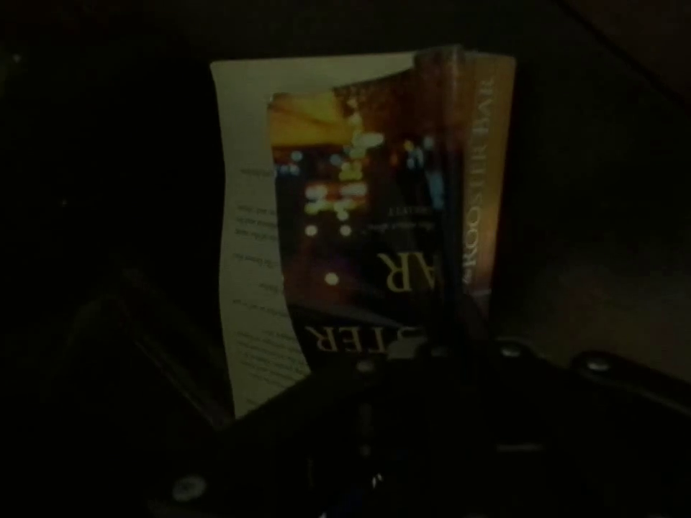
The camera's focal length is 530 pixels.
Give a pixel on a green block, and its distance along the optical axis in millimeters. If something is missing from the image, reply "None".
None
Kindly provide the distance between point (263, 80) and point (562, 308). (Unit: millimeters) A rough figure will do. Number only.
148
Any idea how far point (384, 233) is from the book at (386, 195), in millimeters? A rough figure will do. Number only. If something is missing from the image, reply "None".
13
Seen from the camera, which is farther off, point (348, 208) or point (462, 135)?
point (348, 208)
